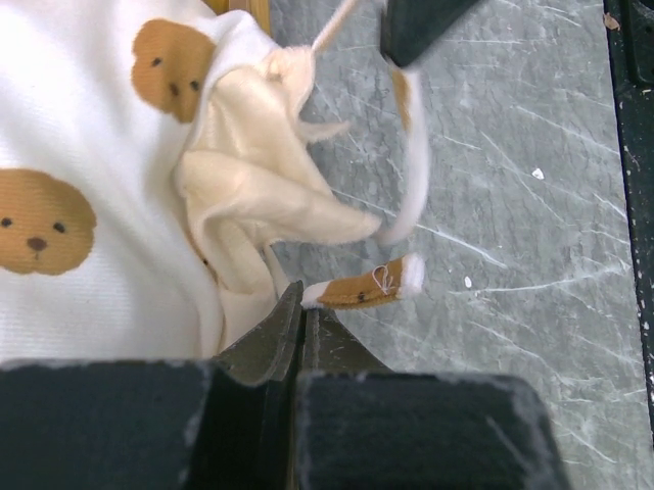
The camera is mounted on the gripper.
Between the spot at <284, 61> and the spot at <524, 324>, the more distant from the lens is the spot at <524, 324>.
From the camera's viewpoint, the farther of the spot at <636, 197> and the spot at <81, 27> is the spot at <636, 197>.
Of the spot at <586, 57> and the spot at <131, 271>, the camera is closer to the spot at <131, 271>.
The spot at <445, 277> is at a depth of 29.2 centimeters.
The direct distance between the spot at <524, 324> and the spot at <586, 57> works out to 23.5 centimeters.
